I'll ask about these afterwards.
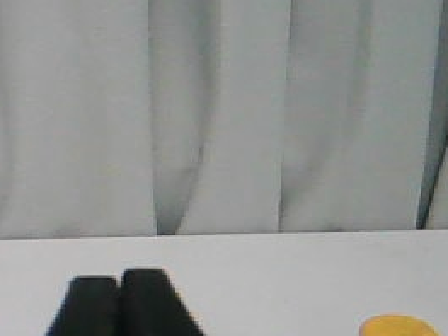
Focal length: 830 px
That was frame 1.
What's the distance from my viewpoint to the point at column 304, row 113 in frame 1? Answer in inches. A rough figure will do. 27 inches
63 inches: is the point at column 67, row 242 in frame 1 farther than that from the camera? No
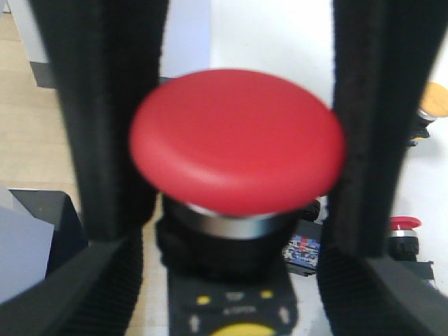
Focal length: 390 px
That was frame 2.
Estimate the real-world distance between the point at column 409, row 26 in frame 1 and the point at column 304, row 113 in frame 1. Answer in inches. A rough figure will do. 4 inches
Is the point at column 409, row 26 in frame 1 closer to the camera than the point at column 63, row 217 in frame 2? Yes
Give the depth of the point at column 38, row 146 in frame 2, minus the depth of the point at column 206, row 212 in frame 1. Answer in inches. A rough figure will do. 18 inches
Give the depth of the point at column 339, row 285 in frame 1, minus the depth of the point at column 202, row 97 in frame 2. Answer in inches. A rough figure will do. 22 inches
